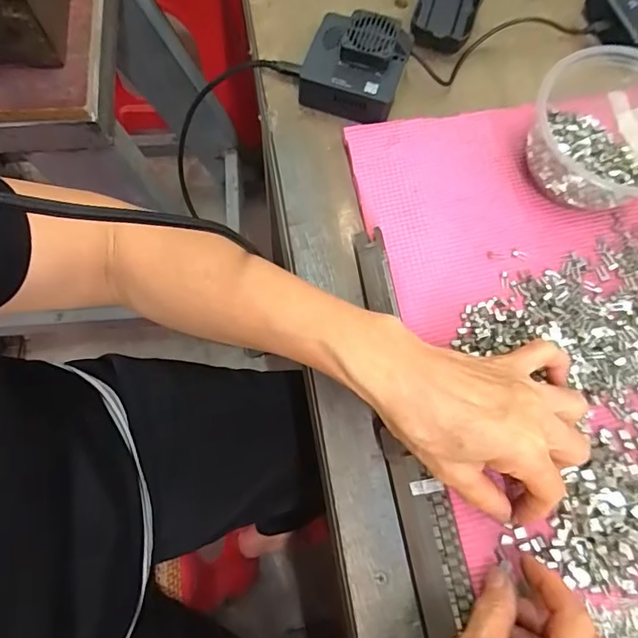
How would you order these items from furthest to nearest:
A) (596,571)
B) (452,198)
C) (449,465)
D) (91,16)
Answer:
(91,16) > (452,198) > (596,571) > (449,465)

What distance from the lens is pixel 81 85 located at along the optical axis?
1.441 ft

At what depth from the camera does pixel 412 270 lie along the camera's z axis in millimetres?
361

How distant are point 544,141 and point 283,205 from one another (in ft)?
0.659

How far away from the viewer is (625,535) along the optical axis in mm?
313

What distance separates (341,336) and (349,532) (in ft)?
0.452

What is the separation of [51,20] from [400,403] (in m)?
0.425

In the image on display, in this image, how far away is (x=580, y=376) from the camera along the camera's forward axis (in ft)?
1.107

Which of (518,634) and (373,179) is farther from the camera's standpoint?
(373,179)

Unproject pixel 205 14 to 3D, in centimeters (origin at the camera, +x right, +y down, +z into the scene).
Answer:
(-20.7, -55.1, 83.8)

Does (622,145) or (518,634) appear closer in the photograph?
(518,634)

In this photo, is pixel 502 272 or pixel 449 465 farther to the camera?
pixel 502 272

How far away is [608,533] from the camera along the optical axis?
1.028ft

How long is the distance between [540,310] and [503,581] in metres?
0.177

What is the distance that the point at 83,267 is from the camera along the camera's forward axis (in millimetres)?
272

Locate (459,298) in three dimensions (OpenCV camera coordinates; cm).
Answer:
(10.1, -1.5, 35.4)

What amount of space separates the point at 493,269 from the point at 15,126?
1.496 feet

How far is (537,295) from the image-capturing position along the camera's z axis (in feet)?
1.166

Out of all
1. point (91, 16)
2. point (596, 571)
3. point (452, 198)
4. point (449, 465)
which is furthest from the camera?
point (91, 16)

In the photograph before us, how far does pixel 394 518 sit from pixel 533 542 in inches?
3.31

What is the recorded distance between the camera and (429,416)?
0.868 feet

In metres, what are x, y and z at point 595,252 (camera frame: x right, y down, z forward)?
(0.204, -0.050, 0.370)

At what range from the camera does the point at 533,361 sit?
0.986 ft
